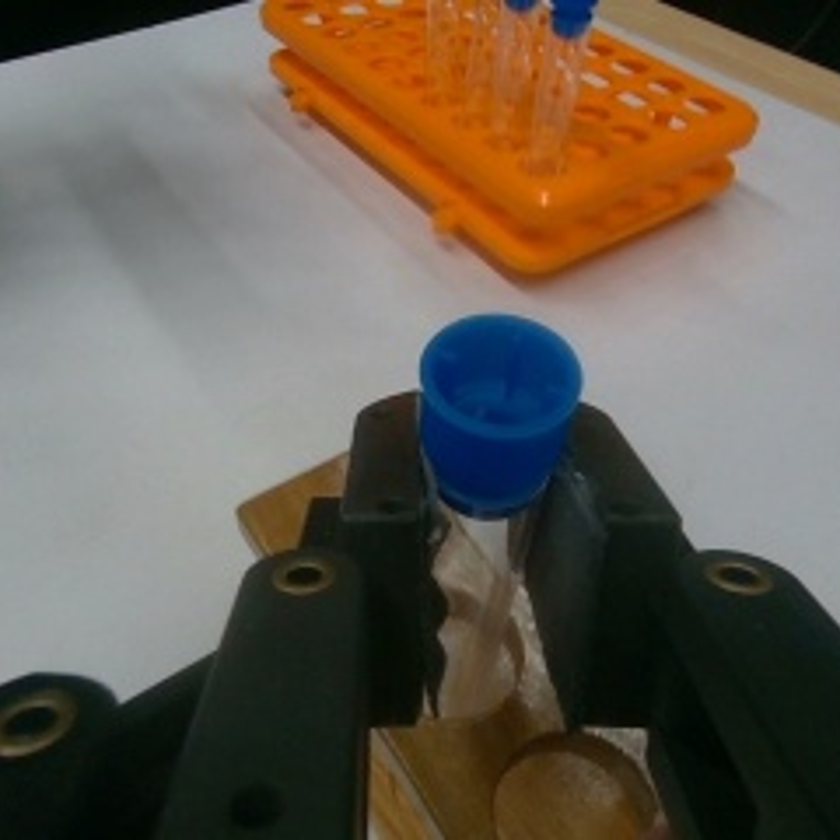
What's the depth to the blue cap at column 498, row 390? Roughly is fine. 0.09 m
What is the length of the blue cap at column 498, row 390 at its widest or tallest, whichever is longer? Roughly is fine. 0.02 m
